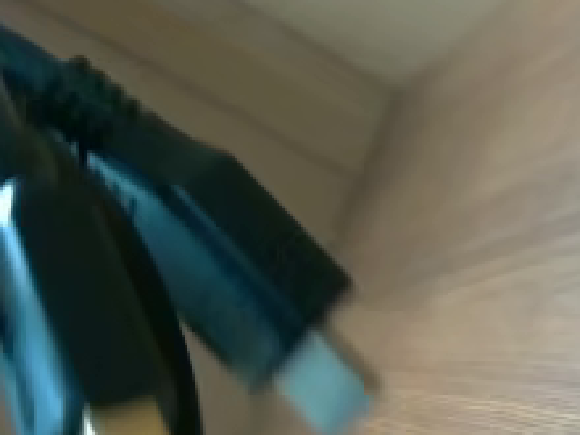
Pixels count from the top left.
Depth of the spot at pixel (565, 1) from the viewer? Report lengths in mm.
606
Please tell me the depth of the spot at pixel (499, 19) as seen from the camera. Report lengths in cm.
72.1
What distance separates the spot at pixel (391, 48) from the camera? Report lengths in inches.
34.0
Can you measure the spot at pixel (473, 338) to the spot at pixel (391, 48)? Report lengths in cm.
43.3
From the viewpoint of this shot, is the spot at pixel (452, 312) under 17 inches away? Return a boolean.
False
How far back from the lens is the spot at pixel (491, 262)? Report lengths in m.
0.531
